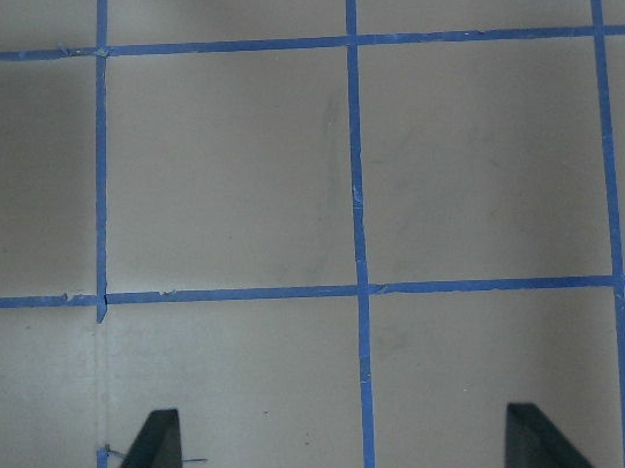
1. How far does the camera sit from the surface at x=98, y=383?
~50.0 centimetres.
2. How far is the surface at x=531, y=390 from the surface at x=98, y=383?
~40.2 centimetres.
3. Estimate the camera's range to the surface at x=35, y=443.
~49.7 centimetres.
4. From the camera, how far is the surface at x=354, y=310?
~50.4 centimetres.
5. How far into the scene is the surface at x=597, y=202, counting from the camera?
~51.0 centimetres.
